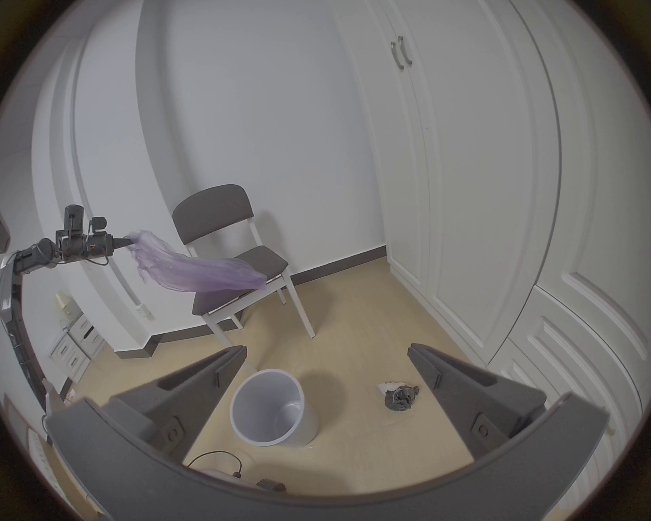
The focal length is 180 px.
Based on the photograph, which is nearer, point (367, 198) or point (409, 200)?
point (409, 200)

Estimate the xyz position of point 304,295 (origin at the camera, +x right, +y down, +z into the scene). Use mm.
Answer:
(-139, 234, 1159)

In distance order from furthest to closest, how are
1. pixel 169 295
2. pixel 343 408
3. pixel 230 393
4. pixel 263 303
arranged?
pixel 263 303, pixel 169 295, pixel 230 393, pixel 343 408

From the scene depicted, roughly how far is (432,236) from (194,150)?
1.314m

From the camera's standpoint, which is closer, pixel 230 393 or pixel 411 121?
pixel 411 121

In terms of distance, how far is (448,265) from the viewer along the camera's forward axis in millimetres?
543

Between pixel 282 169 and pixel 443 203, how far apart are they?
2.799 feet

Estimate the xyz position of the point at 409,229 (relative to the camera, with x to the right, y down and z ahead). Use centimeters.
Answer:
(37.7, -14.1, 74.0)

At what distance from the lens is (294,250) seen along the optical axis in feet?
3.859

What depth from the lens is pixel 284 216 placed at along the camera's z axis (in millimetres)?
1065

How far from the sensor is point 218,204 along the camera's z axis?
0.752 metres

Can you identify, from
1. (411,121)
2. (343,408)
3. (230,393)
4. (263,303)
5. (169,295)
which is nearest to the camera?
(411,121)

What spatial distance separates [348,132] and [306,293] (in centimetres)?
106.6

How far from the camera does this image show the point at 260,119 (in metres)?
0.789

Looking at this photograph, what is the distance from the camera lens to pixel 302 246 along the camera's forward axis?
3.865ft

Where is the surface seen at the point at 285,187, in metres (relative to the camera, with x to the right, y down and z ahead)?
(-0.236, -0.441, 0.991)

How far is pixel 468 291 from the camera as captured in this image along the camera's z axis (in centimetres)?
47.1

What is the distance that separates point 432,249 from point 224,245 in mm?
1158

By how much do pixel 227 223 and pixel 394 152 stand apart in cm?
83.4

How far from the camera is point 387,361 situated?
0.641m

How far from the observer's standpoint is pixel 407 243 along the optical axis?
31.14 inches

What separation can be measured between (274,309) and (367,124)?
1194 millimetres

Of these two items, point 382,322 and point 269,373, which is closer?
point 269,373
